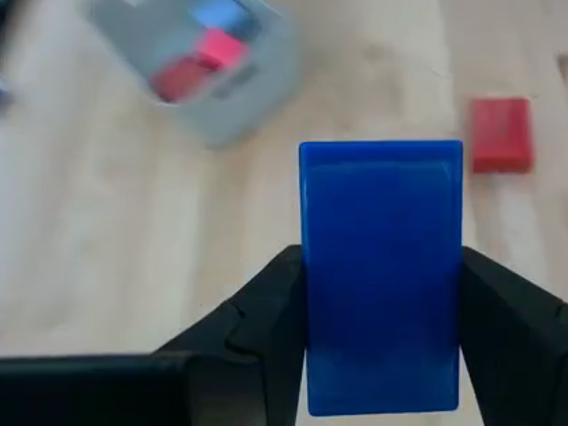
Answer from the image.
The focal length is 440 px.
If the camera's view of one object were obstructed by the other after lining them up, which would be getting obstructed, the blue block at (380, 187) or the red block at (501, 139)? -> the red block
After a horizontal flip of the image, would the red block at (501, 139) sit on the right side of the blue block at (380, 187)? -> no
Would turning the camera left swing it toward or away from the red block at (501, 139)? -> away from
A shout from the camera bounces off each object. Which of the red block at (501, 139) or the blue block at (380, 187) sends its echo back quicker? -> the blue block
